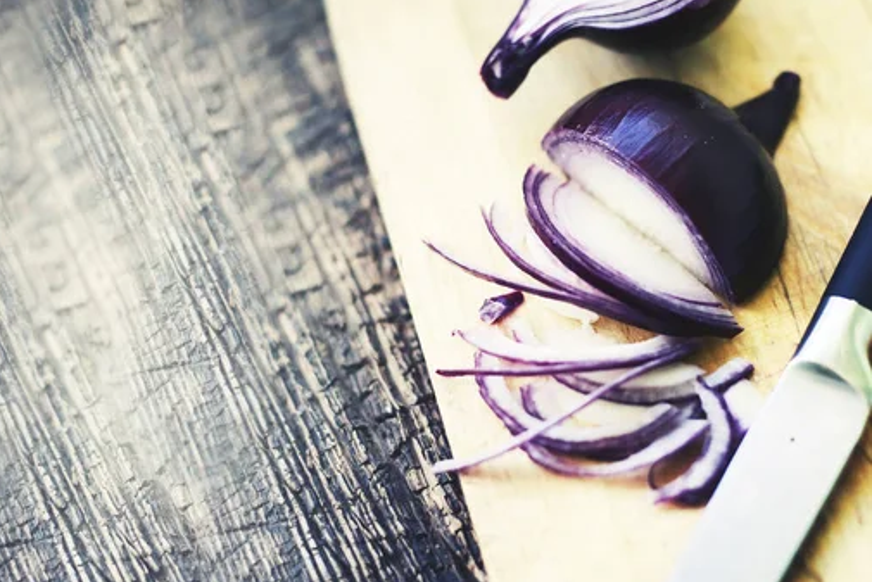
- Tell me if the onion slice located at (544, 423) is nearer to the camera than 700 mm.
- Yes
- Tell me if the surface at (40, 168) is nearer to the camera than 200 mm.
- No
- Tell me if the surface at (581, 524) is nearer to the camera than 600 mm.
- Yes
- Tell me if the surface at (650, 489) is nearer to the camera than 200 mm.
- No
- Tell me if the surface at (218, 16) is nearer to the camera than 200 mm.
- No
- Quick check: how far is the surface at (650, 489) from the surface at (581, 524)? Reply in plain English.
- The actual distance between the surface at (650, 489) and the surface at (581, 524) is close to 2.1 cm.
